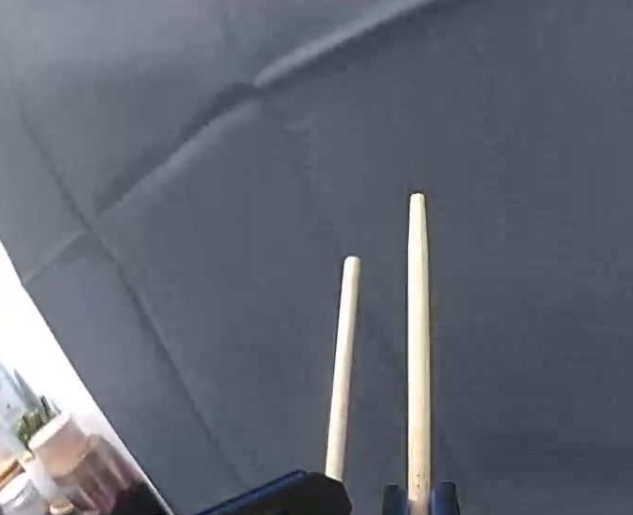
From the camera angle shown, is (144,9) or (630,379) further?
(144,9)

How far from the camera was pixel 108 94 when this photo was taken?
0.308 metres

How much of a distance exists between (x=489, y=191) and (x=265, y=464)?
266 millimetres

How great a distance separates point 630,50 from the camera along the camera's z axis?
0.157 m

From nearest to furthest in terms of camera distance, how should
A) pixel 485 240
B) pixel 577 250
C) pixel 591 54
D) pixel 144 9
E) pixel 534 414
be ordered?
pixel 591 54 → pixel 577 250 → pixel 485 240 → pixel 534 414 → pixel 144 9

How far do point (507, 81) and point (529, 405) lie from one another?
0.142m

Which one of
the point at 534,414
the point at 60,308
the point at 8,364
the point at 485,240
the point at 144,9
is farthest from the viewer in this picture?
the point at 8,364

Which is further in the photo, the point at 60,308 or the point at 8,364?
the point at 8,364

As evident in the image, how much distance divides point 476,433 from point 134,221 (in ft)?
0.763

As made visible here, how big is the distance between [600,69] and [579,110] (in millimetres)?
16

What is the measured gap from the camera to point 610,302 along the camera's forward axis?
0.646 ft

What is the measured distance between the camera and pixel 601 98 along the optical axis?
170 millimetres

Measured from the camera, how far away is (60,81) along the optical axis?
1.086ft

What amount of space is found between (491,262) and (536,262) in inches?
0.73

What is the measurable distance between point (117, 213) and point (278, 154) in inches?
5.65

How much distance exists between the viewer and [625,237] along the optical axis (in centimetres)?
18.4

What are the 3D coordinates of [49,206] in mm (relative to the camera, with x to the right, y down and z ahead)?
(-202, -45, 403)

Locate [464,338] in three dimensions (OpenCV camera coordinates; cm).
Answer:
(6.4, 3.4, 24.3)

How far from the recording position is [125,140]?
1.035 feet

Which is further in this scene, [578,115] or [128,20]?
[128,20]

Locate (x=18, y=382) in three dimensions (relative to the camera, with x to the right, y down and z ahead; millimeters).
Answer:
(-370, 134, 629)

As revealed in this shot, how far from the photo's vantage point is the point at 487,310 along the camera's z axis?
0.231 m

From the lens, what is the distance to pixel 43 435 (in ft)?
1.749
